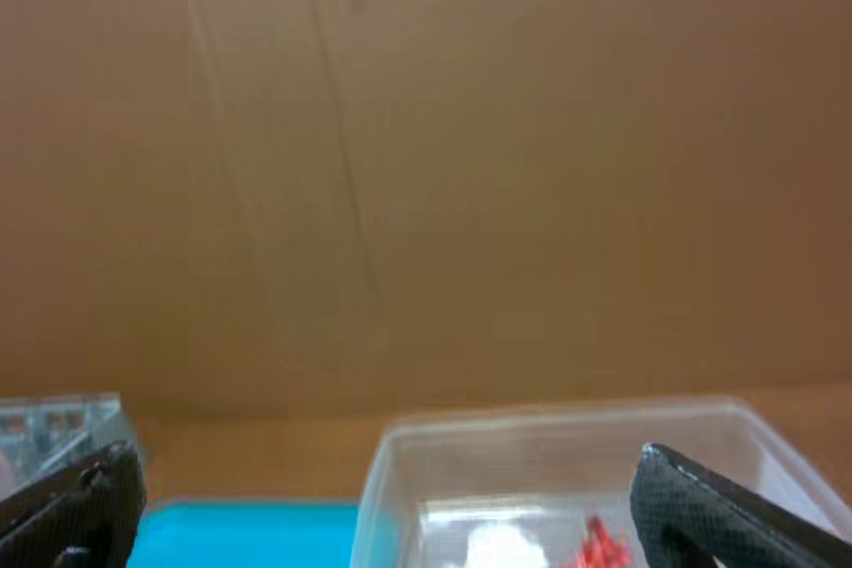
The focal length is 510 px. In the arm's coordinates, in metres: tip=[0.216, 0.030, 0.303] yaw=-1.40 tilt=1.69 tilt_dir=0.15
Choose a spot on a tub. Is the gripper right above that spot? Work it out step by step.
Tub: pixel (564, 458)
Spot straight below the gripper: below the image
Gap right in the image ≈ 0.117 m
Gap up in the image ≈ 0.324 m
Image right, in the arm's axes = (cos(yaw), sin(yaw)) = (cos(-1.40), sin(-1.40)) = (0.170, -0.985)
Image up, in the arm's axes = (-sin(yaw), cos(yaw)) = (0.985, 0.170)
Move = gap right × image right + gap up × image up = 0.117 × (0.170, -0.985) + 0.324 × (0.985, 0.170) = (0.339, -0.060) m
Target = tip + move = (0.216, 0.030) + (0.339, -0.060) = (0.555, -0.030) m
Length of the move = √(0.339² + (-0.060)²) = 0.344 m
Lined up (within 0.02 m)? 0.344 ≥ 0.02, so no
